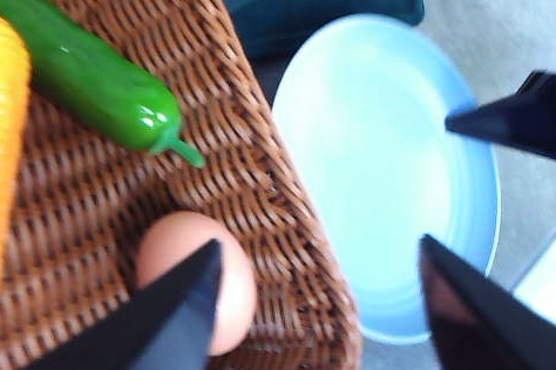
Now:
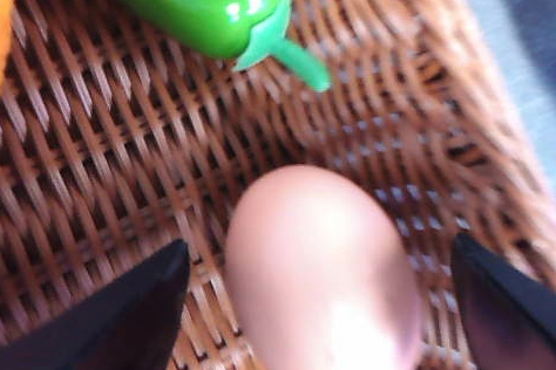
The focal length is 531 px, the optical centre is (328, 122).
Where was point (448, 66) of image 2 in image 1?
[268, 152]
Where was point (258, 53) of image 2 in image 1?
[161, 146]
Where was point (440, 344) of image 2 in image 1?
[264, 322]
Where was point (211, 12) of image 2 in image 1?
[135, 123]
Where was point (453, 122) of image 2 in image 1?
[271, 183]
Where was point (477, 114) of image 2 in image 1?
[284, 177]
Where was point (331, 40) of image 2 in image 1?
[202, 140]
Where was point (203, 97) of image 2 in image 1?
[115, 175]
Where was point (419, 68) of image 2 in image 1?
[252, 154]
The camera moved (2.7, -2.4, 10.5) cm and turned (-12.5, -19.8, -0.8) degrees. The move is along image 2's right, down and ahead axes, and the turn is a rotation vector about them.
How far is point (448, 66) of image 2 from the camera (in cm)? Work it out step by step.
Same point in image 1: (268, 152)
Lens distortion: small
With the camera's turn undone = (268, 152) rotated by (12.5, 19.8, 0.8) degrees = (456, 34)
Parallax in y = 34 − 66 = -32 px
Pixels from centre = 34 − 122 = -88 px
Depth = (focal length × move down − pixels from centre × move ahead) ÷ parallax = (531 × (-2.4) − (-88) × 10.5) ÷ (-32) = (-1274.4 − (-924)) ÷ (-32) = -350.4 ÷ (-32) = 10.9 cm
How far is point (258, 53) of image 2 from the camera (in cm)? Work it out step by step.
Same point in image 1: (161, 146)
Lens distortion: small
With the camera's turn undone = (161, 146) rotated by (12.5, 19.8, 0.8) degrees = (350, 29)
Parallax in x = 350 − 258 = 92 px
Pixels from centre = 350 − 328 = 22 px
Depth = (focal length × move right − pixels from centre × move ahead) ÷ parallax = (531 × 2.7 − 22 × 10.5) ÷ 92 = (1433.7 − 231) ÷ 92 = 1202.7 ÷ 92 = 13.1 cm
